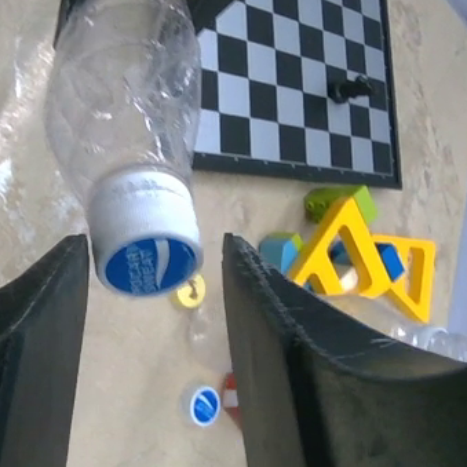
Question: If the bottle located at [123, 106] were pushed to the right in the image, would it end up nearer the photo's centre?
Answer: Yes

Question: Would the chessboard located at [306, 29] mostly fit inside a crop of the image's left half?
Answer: No

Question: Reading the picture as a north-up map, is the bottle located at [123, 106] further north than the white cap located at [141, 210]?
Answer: Yes

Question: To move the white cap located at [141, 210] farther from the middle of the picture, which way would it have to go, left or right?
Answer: Left

